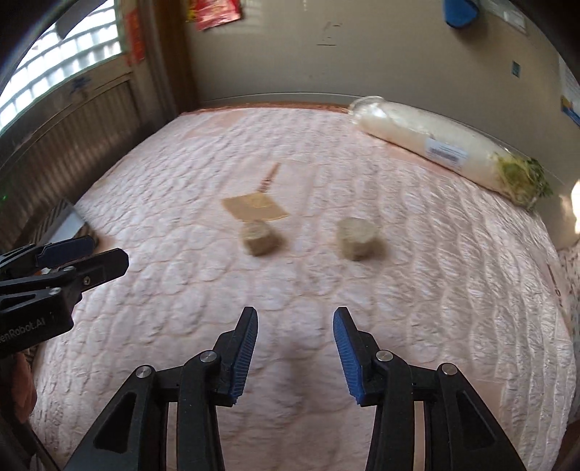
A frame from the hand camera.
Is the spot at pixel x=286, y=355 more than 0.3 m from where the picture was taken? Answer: No.
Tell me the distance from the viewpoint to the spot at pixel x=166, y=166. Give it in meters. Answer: Around 0.297 m.
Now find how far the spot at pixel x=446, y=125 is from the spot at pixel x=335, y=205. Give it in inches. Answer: Somewhere around 8.0 in.
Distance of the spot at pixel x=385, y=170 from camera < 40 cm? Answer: Yes.
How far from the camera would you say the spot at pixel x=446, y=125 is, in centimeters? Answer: It's 20.4 cm away.
